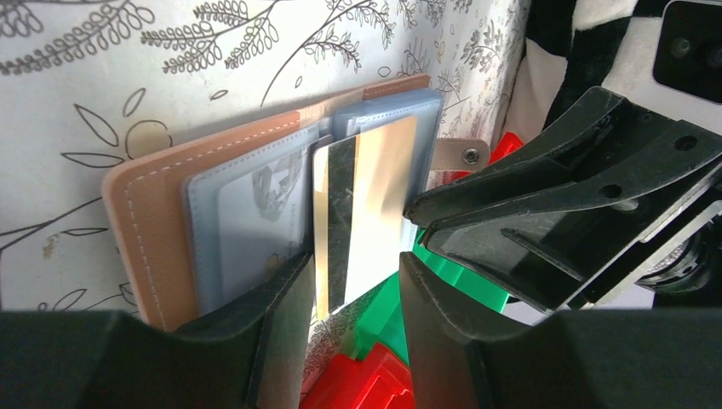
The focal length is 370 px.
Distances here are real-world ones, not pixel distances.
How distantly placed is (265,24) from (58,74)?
50 mm

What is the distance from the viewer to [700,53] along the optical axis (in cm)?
16.9

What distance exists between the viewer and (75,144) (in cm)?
6.8

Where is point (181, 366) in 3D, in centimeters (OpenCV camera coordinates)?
(-2.2, 1.9, 4.5)

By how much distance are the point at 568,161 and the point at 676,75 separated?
6.8 centimetres

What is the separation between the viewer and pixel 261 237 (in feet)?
0.387

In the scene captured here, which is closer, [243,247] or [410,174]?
[243,247]

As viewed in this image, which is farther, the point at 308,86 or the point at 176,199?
the point at 308,86

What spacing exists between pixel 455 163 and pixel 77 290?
19.7 cm

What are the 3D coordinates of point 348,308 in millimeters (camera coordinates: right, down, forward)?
(-9, 61, 225)

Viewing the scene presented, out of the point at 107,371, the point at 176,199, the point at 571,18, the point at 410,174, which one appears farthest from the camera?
the point at 571,18

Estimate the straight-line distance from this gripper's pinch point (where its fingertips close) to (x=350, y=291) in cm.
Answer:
3.4

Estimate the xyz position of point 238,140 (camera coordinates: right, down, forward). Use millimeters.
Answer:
(-33, -18, 97)

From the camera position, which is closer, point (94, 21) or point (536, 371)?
point (536, 371)

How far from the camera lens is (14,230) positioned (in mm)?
65

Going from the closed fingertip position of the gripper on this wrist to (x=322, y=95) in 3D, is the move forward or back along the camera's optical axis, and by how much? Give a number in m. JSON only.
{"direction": "back", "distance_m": 0.022}

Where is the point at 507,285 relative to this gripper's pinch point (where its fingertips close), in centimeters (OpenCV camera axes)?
(7.1, 1.8, 2.4)

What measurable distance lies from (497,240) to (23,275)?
158mm

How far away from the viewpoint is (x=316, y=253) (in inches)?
5.72

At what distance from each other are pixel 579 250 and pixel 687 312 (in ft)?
0.520

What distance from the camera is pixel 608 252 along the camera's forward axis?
165 mm

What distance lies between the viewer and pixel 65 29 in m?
0.061

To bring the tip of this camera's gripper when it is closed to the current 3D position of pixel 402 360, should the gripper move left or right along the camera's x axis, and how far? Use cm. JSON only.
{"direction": "right", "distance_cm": 2.5}

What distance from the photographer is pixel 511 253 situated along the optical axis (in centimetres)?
17.2

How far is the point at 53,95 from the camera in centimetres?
6.3

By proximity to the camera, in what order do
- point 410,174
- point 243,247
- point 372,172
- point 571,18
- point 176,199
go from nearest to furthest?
point 176,199, point 243,247, point 372,172, point 410,174, point 571,18
